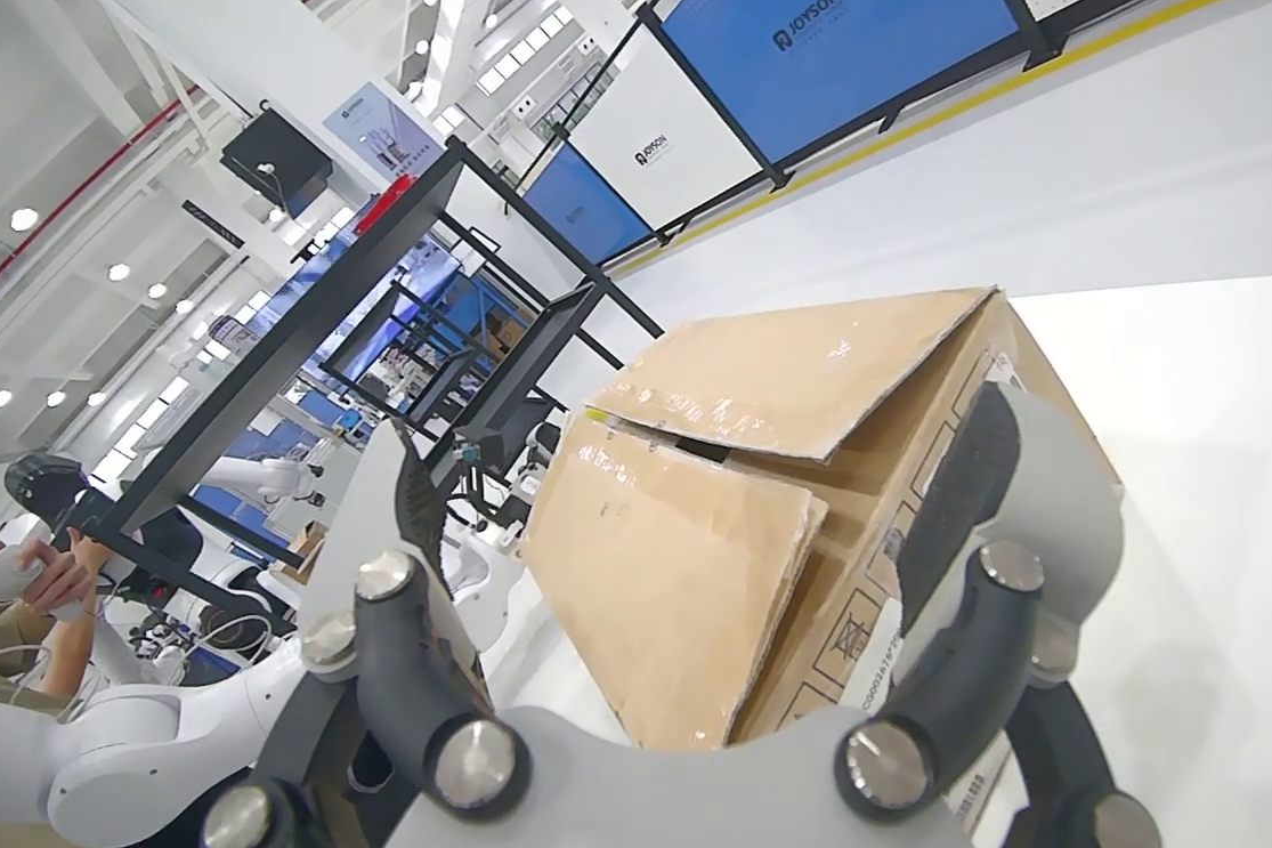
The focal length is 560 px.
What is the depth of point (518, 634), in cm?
70.1
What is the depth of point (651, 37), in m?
2.810
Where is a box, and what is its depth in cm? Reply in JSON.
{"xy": [832, 412], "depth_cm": 24.3}
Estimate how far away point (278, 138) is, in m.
2.849
